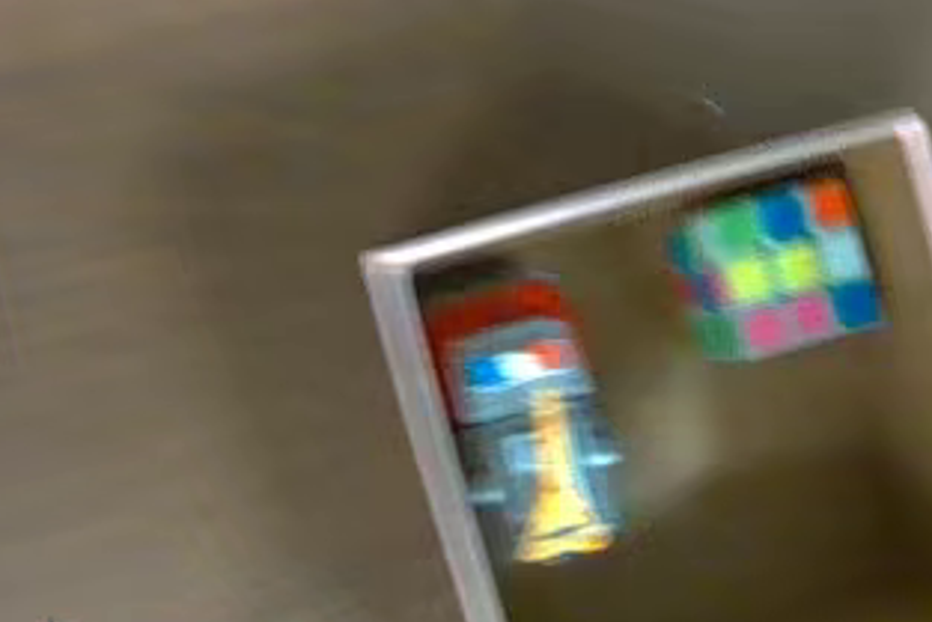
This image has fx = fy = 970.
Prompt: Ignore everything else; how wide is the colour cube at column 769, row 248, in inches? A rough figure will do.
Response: 3 in.

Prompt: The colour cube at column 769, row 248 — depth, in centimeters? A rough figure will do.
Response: 36 cm.

